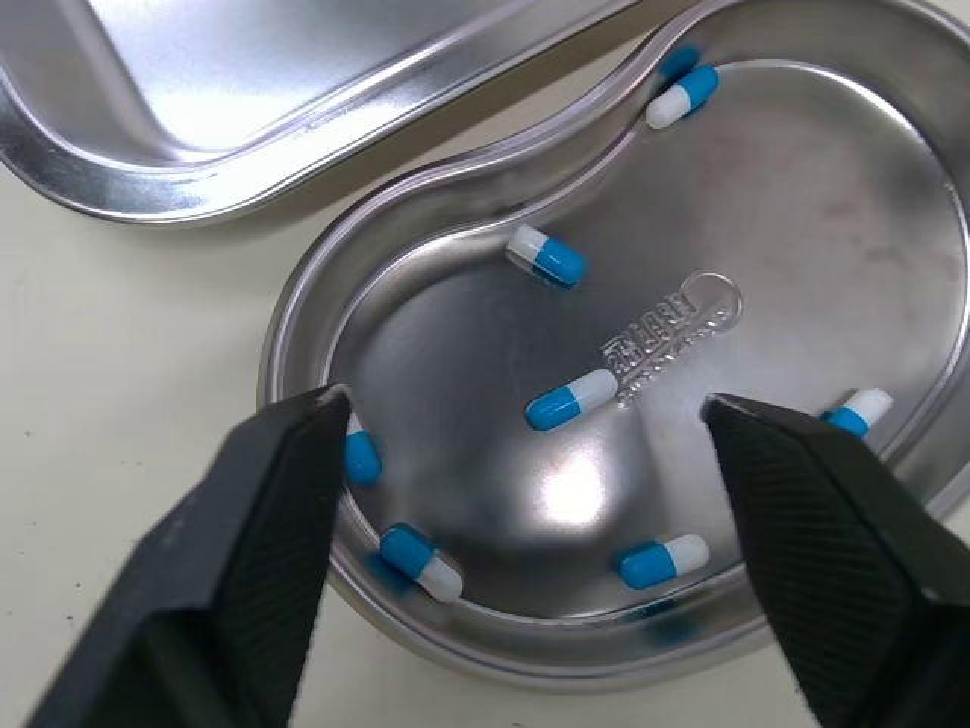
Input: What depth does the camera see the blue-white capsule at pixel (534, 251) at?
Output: 13.8 centimetres
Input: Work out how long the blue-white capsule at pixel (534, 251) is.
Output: 1.8 centimetres
